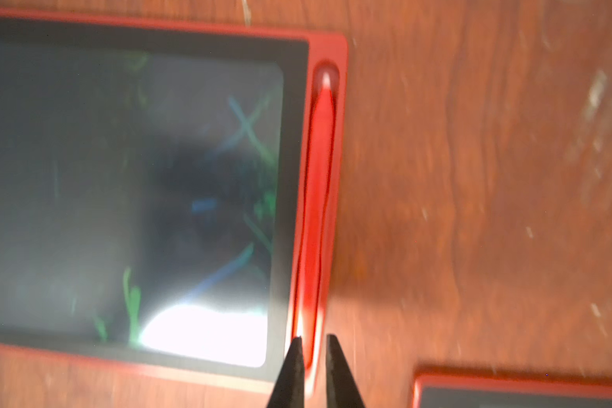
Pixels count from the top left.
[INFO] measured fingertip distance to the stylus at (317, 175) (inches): 2.5
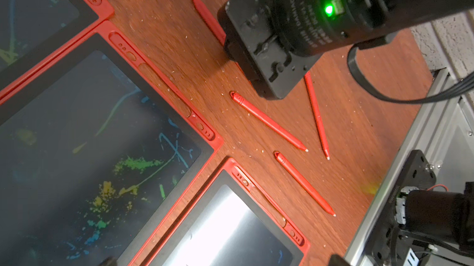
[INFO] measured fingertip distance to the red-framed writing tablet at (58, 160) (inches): 5.7
